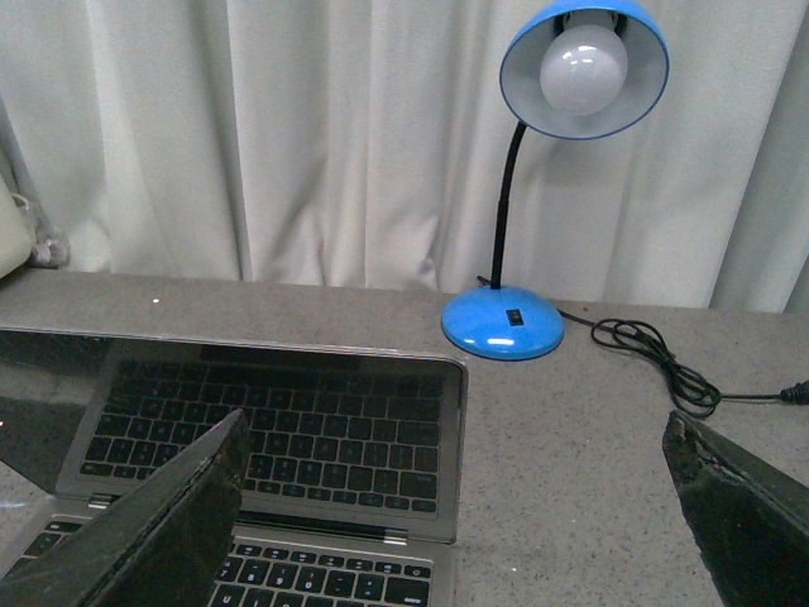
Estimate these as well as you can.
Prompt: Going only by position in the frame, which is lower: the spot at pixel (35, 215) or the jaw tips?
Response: The jaw tips.

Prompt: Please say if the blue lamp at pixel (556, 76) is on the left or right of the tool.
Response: Right.

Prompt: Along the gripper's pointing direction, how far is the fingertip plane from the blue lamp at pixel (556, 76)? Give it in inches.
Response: 12.9 inches.

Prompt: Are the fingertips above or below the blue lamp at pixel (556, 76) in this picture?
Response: Below.

